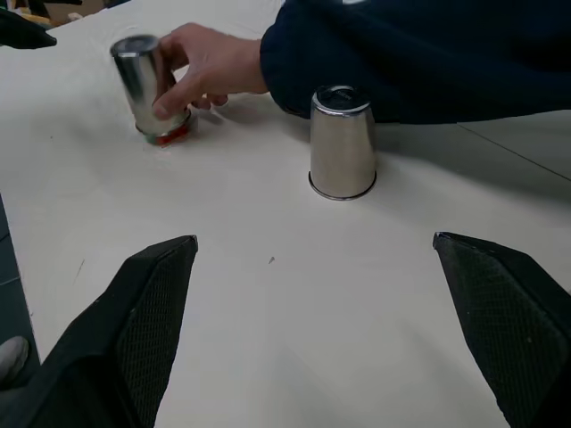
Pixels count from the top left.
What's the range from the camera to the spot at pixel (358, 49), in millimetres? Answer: About 243 mm from the camera.
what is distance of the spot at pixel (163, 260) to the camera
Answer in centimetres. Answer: I'd say 7.8 cm.
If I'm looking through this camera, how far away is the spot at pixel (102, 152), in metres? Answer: Somewhere near 0.361 m.
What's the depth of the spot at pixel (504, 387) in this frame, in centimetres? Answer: It's 7.2 cm away.
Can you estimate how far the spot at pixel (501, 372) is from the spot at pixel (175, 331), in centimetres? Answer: 7.2 cm or so.
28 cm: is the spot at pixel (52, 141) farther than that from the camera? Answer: Yes
